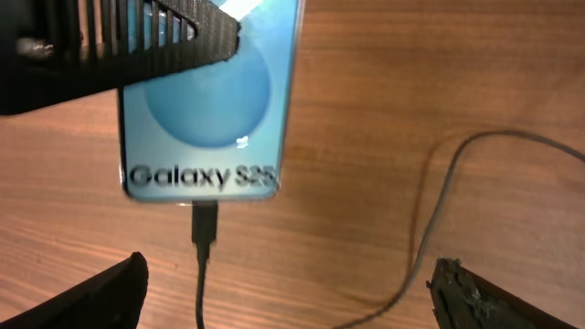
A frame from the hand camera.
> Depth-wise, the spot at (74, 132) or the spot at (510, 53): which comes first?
The spot at (510, 53)
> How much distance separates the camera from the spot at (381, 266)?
11.4 inches
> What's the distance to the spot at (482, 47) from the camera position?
11.0 inches
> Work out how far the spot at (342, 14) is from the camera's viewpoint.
12.2 inches
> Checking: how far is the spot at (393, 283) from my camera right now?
11.3 inches
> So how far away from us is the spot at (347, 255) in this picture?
11.7 inches
